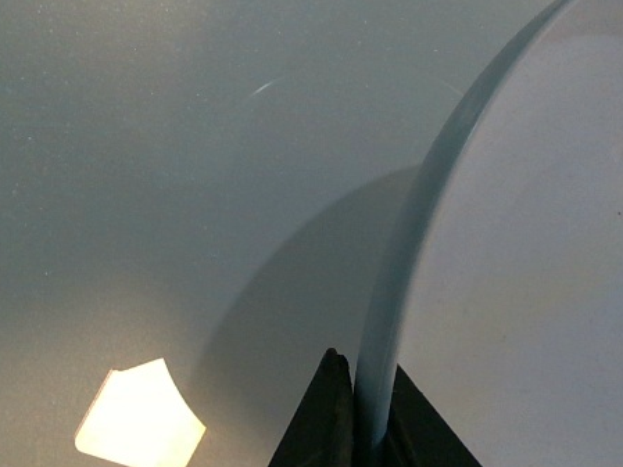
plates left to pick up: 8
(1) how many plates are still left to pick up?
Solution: 8 plates
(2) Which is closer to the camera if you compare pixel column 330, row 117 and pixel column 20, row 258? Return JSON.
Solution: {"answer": "pixel column 20, row 258"}
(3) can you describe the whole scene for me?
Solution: it's a close-up of a smooth grey surface with a large pale object with a curved rim filling the right side. black pointed gripper tips come in from the bottom at the rim, and there's a bright patch at the lower left. the rim has a dark curved shadow beside it.
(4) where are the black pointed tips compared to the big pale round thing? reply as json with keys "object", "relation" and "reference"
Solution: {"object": "black pointed tips", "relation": "next to", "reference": "big pale round thing"}
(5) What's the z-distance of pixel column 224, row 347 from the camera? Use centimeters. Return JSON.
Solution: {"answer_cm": 15.2}
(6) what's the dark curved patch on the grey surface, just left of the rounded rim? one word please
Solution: shadow
